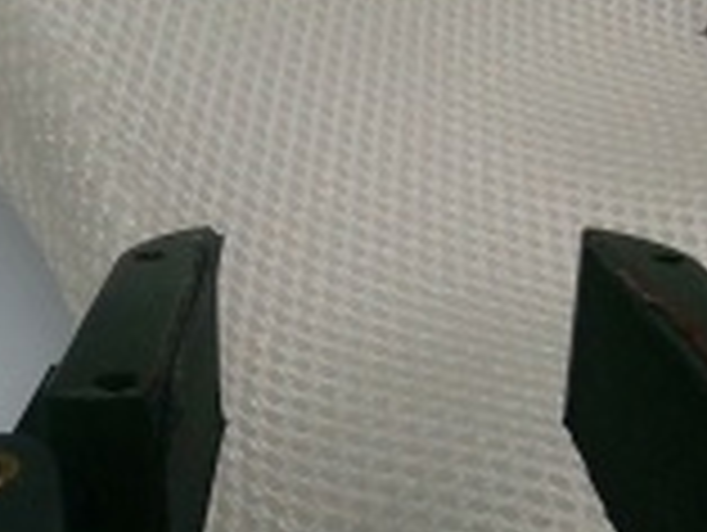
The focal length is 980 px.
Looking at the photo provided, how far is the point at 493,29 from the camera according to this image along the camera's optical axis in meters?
0.22

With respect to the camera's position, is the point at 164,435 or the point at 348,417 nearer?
the point at 164,435

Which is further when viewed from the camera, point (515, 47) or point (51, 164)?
point (515, 47)

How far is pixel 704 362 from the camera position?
7.9 cm

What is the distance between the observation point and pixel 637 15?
22.8 cm

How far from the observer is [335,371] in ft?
0.54

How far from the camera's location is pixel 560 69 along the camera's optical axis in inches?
8.51

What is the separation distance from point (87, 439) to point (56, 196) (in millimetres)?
105

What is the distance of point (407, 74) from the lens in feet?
0.67

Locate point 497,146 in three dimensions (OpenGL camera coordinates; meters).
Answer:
(0.029, 0.024, -0.199)

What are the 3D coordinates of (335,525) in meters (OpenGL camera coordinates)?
(-0.003, -0.039, -0.147)

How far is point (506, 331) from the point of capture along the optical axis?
17.2cm

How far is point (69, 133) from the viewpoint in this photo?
0.571 ft

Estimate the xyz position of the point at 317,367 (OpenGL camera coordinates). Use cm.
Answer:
(-0.6, -1.7, -16.3)

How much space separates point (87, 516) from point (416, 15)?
6.26 inches

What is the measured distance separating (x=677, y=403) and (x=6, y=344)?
0.12 meters

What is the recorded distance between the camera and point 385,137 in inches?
7.61

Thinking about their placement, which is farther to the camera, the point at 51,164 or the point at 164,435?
the point at 51,164

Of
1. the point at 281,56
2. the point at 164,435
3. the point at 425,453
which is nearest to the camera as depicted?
the point at 164,435

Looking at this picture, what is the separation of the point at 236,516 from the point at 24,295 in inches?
2.33

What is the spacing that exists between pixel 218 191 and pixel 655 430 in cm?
10.8

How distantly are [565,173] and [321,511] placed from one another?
0.09 metres

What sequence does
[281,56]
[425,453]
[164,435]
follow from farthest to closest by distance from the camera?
1. [281,56]
2. [425,453]
3. [164,435]
